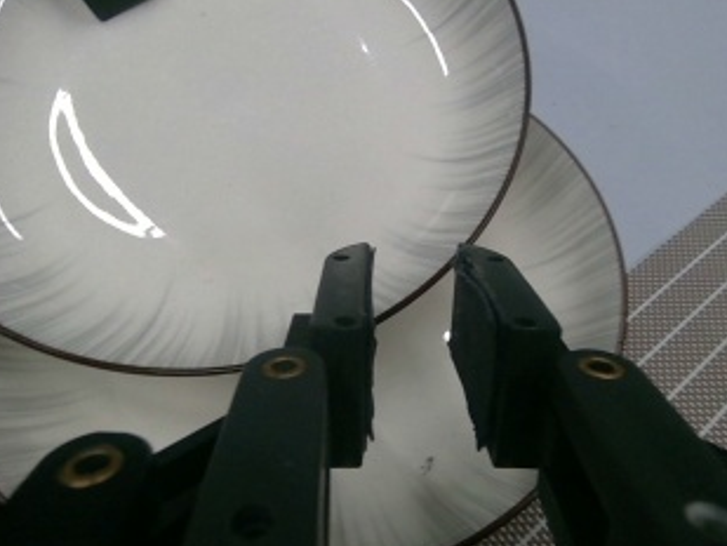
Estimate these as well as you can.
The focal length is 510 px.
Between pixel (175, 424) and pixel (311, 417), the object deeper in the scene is pixel (175, 424).
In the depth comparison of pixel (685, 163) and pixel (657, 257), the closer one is pixel (657, 257).
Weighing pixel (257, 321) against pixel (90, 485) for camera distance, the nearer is pixel (90, 485).
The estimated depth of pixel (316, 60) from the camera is 174 millimeters.
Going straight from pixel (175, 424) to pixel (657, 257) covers 175 millimeters.
